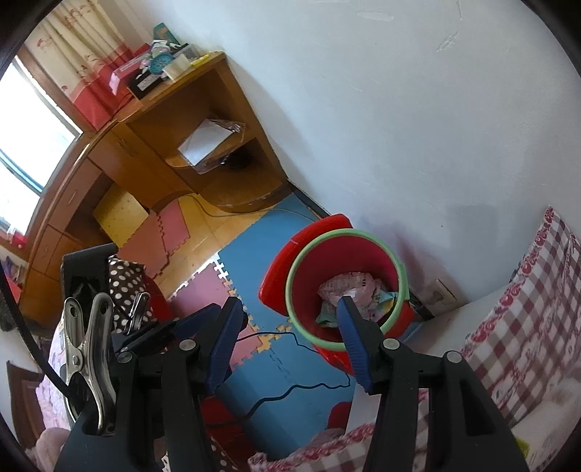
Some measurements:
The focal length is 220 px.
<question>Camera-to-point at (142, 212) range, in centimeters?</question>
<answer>Around 153.7 centimetres</answer>
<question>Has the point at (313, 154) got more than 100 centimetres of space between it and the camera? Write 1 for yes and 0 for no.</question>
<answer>0</answer>
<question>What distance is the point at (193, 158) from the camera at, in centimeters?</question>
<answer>Around 85.9 centimetres</answer>
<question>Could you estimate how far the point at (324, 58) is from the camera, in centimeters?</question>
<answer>Around 26.4 centimetres</answer>
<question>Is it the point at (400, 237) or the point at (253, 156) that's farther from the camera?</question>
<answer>The point at (253, 156)</answer>
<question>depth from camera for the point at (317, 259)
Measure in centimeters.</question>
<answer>Around 52.5 centimetres</answer>
